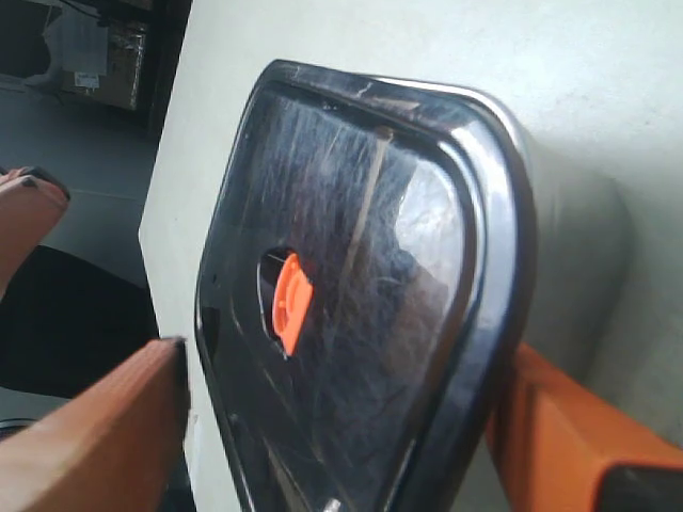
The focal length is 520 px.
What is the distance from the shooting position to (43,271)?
1252 millimetres

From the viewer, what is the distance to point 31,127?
182.3 centimetres

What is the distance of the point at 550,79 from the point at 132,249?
150.5 cm

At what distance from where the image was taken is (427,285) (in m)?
0.105

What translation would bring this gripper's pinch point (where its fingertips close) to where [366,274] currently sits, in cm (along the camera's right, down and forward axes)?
(0.7, -2.2, 0.3)

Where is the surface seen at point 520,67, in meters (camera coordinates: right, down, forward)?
(0.072, -0.067, 0.212)

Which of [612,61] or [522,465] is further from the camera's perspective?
[612,61]

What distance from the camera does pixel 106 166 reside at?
5.611 ft

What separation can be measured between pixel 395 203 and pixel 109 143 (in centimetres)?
201.0

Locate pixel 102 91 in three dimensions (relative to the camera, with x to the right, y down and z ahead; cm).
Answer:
(-80.1, -48.3, 179.2)

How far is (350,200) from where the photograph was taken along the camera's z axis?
134mm

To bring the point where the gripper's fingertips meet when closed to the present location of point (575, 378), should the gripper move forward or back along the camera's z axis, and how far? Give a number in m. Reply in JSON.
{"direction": "forward", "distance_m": 0.049}

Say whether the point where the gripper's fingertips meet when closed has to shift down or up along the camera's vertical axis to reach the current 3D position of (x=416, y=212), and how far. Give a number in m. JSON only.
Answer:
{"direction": "up", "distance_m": 0.036}

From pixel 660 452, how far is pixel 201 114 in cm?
63.4

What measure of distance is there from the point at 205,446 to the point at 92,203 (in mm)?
1225

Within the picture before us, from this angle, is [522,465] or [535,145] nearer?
[522,465]

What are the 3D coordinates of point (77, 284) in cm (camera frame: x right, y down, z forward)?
(-62.6, 12.1, 126.5)

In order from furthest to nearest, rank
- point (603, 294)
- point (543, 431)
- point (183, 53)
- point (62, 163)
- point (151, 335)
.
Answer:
point (62, 163), point (151, 335), point (183, 53), point (603, 294), point (543, 431)

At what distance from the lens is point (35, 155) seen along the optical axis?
1.626 m

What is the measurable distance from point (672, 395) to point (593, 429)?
0.088 m

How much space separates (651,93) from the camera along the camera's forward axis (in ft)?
0.540

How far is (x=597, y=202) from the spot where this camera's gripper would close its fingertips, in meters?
0.093

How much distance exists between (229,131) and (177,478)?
0.337 metres

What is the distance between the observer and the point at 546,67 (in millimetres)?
201

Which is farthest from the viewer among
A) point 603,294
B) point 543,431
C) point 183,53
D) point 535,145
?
point 183,53

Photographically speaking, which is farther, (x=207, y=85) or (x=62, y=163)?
(x=62, y=163)

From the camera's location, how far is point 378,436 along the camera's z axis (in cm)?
11.1
